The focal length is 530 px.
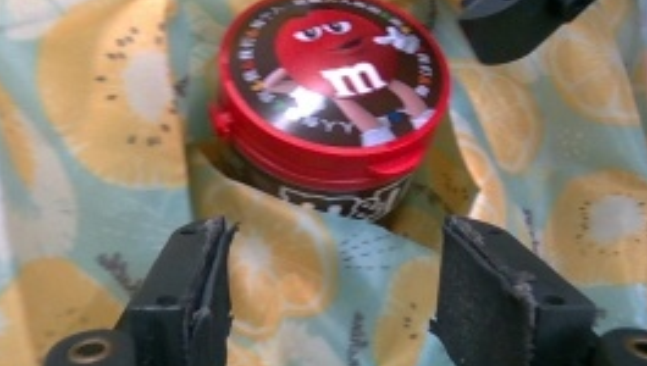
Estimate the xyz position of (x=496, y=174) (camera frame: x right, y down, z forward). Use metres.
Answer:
(0.052, -0.002, 0.165)

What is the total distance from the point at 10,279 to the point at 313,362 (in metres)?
0.077

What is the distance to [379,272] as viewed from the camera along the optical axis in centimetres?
14.5

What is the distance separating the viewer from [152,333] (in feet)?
0.220

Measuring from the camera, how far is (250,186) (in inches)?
5.53

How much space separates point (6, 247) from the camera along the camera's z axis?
0.275 feet

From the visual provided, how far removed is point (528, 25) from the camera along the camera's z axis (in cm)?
13.2

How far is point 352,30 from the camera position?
15.0 centimetres

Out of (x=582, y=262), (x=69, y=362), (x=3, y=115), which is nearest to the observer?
(x=69, y=362)

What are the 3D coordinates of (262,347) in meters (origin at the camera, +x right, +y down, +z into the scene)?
(-0.016, 0.043, 0.134)

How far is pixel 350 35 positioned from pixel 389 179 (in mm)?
42

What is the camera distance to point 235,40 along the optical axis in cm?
14.3

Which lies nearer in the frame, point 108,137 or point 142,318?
point 142,318

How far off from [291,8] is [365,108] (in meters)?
0.040

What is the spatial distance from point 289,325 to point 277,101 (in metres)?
0.058

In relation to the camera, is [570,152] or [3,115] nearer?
[3,115]

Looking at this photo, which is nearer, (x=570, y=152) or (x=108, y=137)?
(x=108, y=137)

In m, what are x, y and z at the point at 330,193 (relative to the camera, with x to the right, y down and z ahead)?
(0.002, 0.003, 0.136)

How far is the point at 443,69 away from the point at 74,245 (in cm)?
10.4

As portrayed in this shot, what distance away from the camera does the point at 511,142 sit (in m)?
0.176

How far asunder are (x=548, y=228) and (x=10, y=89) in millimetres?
149

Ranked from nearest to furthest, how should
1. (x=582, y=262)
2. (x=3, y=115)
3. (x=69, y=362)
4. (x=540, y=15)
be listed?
1. (x=69, y=362)
2. (x=3, y=115)
3. (x=540, y=15)
4. (x=582, y=262)

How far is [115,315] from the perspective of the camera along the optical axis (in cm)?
11.0
